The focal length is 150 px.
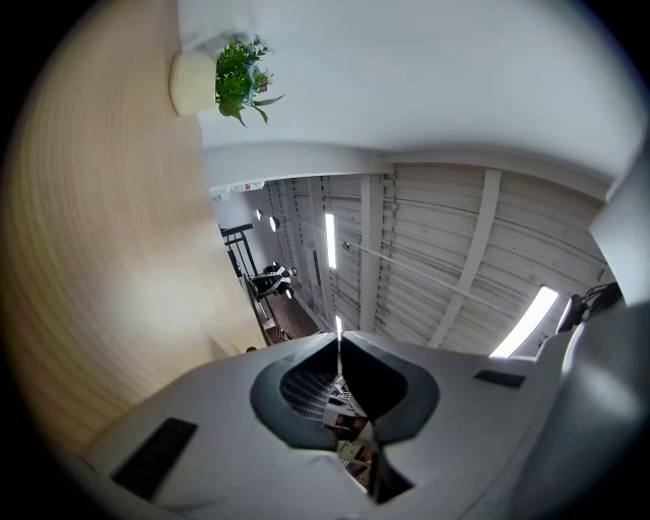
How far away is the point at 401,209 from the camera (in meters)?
2.213

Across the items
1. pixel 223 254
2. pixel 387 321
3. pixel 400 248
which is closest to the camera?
pixel 223 254

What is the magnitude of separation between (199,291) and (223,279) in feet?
0.867

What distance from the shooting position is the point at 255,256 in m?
5.633

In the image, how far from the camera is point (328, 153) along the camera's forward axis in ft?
4.382

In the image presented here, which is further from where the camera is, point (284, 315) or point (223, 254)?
point (284, 315)

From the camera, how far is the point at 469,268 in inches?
55.65

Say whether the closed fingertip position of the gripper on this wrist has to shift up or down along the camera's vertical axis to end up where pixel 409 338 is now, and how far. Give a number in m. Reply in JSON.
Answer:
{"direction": "down", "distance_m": 1.758}

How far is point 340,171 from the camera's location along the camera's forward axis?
1497 millimetres

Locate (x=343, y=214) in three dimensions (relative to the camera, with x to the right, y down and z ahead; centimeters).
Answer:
(14.9, -90.9, 335.6)

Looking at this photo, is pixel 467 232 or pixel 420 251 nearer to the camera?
pixel 467 232

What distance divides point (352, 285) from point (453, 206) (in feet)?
9.703

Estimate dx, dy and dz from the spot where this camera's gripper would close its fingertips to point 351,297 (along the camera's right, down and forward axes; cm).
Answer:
(40.7, 112.0, 407.4)

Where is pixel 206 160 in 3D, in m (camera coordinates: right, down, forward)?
(-0.922, -0.669, 0.784)

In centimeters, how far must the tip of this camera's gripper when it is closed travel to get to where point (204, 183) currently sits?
69.4

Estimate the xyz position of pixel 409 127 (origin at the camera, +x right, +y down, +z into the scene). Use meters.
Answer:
(0.461, -0.814, 0.749)

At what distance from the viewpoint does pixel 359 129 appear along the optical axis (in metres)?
0.852

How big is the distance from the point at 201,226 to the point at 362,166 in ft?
5.777

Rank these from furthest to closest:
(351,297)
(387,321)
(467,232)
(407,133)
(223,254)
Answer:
(351,297) → (387,321) → (467,232) → (407,133) → (223,254)

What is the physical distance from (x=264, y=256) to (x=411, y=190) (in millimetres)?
5633

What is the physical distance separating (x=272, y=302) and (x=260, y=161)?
5161 mm

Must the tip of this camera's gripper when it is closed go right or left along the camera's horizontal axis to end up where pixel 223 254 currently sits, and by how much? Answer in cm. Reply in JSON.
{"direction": "left", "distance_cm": 48.0}

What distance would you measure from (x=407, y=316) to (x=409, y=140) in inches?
115.06

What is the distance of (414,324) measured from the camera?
8.844ft

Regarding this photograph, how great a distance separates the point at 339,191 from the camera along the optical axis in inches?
125.76

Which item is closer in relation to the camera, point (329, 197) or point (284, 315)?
point (329, 197)

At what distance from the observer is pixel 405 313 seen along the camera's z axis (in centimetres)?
281.3
